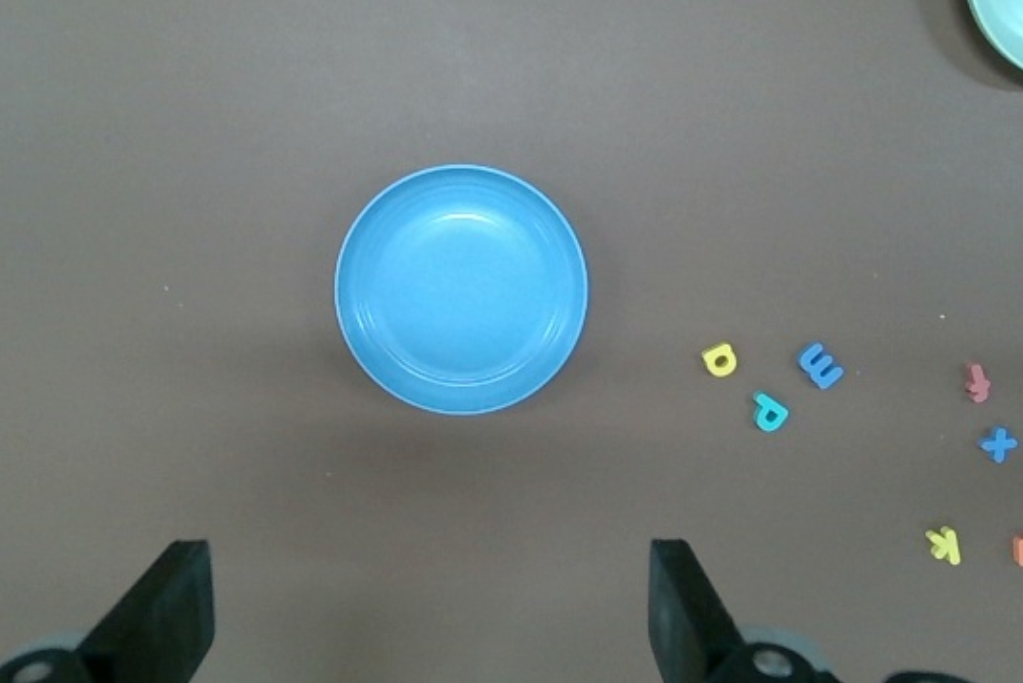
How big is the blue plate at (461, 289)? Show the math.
True span ≈ 19.9 cm
Opposite edges: (333, 289), (587, 289)
Span in the image = 587 − 333 = 254 px
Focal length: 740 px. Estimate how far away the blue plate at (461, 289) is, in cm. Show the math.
Depth = focal length × true span / span in the image = 740 × 19.9 / 254 = 58.0 cm
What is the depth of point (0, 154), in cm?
58.3
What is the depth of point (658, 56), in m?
0.582
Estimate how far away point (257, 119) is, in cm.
58.3
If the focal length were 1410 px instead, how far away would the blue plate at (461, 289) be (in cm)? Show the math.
Depth = focal length × true span / span in the image = 1410 × 19.9 / 254 = 110.5 cm
